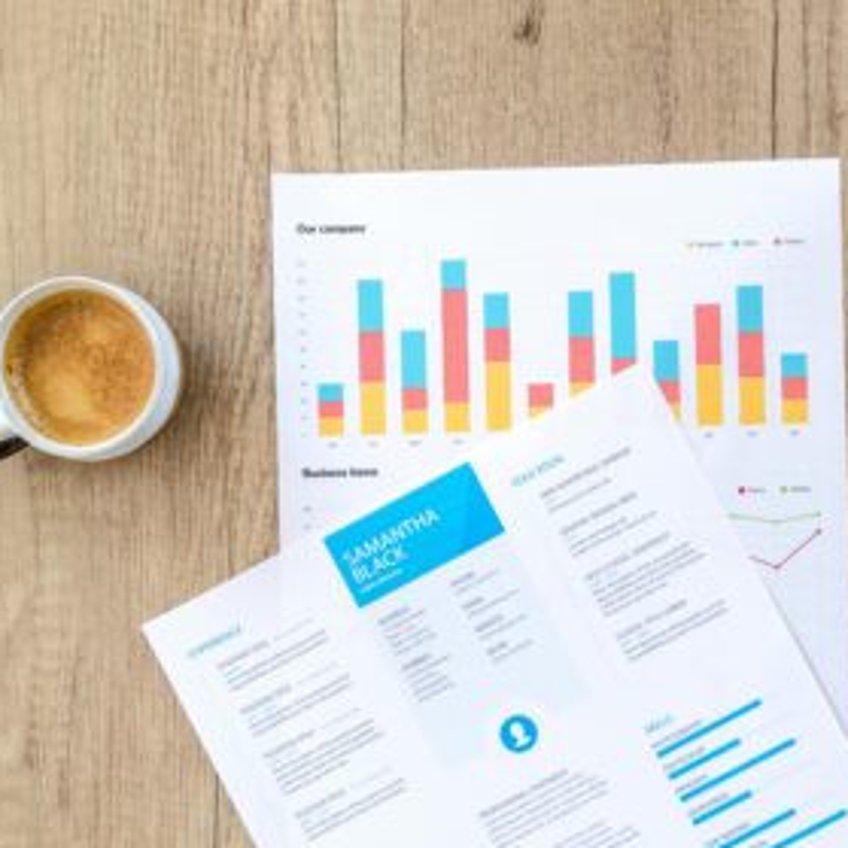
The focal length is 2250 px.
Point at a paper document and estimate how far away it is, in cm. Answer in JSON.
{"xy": [569, 320], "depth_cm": 83.0}
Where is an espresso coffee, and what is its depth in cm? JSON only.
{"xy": [80, 366], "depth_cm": 81.1}
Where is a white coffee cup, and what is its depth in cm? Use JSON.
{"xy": [10, 424], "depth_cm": 79.8}
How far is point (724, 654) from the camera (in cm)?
82.2
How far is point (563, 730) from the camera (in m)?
0.821
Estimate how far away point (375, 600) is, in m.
0.825
